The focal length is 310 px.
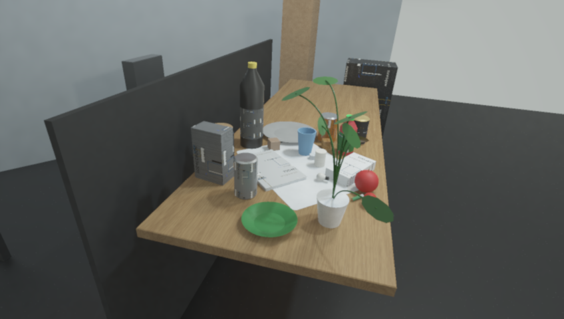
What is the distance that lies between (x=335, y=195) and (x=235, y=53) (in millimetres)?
1077

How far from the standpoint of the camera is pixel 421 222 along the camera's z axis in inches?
85.05

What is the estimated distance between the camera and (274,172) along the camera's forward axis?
3.314 ft

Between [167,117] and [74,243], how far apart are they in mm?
1268

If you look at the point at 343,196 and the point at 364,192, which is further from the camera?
the point at 364,192

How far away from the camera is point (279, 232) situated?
2.476 feet

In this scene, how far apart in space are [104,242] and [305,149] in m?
0.695

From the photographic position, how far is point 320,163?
1.068 metres

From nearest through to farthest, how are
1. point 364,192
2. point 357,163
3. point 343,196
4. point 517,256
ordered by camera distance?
point 343,196
point 364,192
point 357,163
point 517,256

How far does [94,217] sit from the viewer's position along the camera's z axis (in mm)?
815

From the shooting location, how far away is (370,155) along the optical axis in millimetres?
1188

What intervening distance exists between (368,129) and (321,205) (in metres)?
0.777

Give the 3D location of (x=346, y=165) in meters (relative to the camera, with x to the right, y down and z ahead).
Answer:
(0.213, 0.021, 1.028)

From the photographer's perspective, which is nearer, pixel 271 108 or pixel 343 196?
pixel 343 196

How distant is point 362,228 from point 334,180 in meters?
0.153

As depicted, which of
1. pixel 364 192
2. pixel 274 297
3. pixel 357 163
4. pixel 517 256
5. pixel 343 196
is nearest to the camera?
pixel 343 196

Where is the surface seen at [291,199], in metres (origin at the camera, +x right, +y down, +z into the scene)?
(0.028, 0.116, 0.896)

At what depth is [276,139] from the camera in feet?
3.870

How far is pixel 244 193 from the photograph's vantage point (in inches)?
34.23

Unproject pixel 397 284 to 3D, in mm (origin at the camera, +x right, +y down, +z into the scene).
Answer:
(622, 672, 1670)

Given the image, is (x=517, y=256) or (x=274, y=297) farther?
(x=517, y=256)

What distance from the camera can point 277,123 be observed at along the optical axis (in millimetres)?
1392

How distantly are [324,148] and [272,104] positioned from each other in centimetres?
57.6
